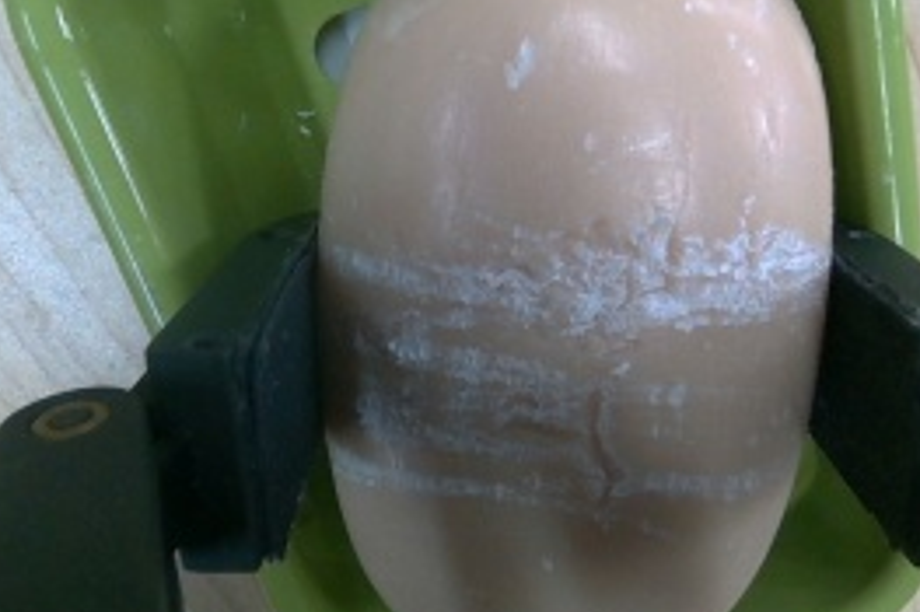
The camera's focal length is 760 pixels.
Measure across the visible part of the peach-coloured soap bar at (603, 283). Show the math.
Actual span ≈ 5.3 cm
Edges: (323, 283), (827, 283)
Apparent span = 827 - 323 = 504 px
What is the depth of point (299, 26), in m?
0.108
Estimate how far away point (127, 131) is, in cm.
8.5
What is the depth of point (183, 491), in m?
0.069
